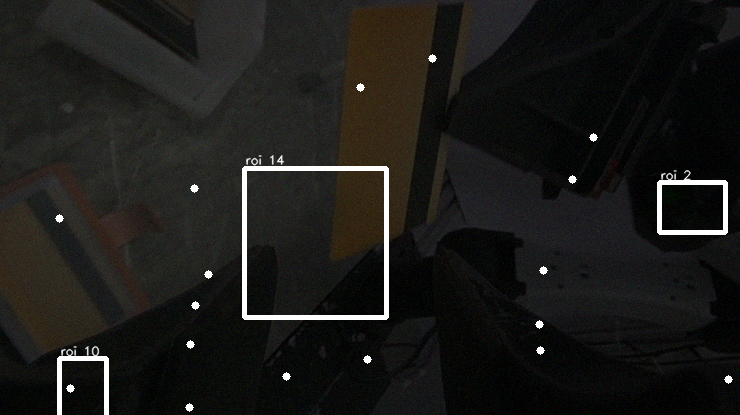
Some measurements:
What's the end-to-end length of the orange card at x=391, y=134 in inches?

3.3 in

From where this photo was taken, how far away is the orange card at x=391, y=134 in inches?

7.2 in

